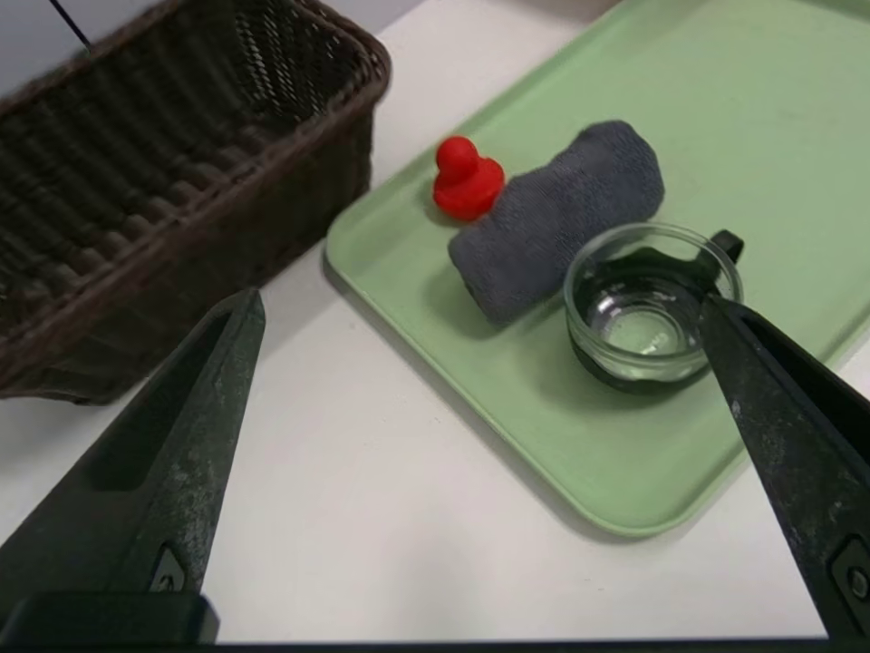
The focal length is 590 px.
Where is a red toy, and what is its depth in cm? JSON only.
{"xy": [468, 182], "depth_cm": 35.5}
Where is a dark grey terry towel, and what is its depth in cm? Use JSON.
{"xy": [594, 191], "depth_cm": 29.8}
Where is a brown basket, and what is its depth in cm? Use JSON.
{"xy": [142, 182], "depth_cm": 42.8}
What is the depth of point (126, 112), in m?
0.40
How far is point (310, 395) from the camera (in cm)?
32.9
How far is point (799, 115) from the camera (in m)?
0.35
